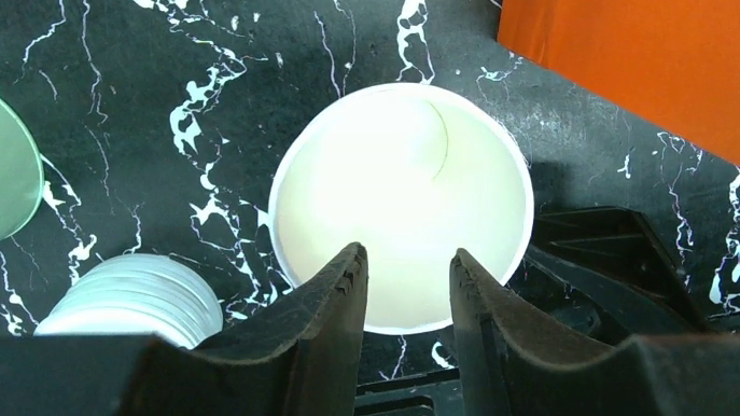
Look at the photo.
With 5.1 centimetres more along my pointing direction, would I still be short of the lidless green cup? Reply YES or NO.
YES.
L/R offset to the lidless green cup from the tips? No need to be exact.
21 centimetres to the left.
